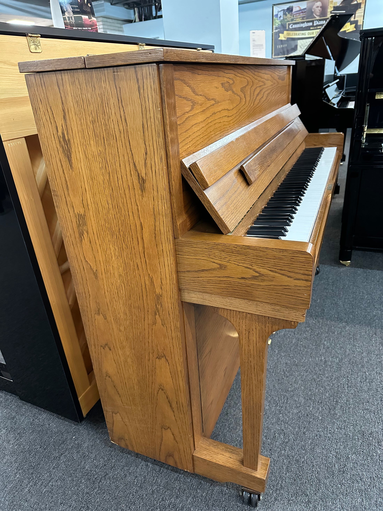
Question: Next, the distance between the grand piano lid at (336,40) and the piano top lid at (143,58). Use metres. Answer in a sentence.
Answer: The 3D distance between the grand piano lid at (336,40) and the piano top lid at (143,58) comes to 3.83 m.

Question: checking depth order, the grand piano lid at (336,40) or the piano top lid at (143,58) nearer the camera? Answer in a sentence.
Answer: Out of the grand piano lid at (336,40) and the piano top lid at (143,58), closest to the camera is the piano top lid.

